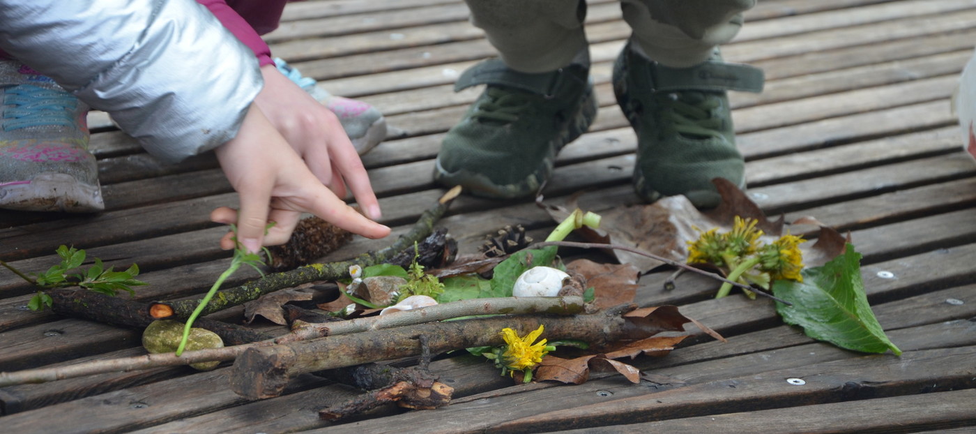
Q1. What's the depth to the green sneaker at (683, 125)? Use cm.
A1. Depth: 115.7 centimetres.

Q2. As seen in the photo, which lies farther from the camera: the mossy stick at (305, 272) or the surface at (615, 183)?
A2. My answer is the surface at (615, 183).

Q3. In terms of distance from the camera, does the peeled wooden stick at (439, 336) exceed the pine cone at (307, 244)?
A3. no

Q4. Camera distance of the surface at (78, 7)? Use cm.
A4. Depth: 75.1 centimetres.

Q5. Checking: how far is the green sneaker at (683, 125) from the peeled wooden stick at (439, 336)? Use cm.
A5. Somewhere around 41.7 centimetres.

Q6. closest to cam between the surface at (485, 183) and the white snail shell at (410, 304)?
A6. The white snail shell at (410, 304) is nearer.

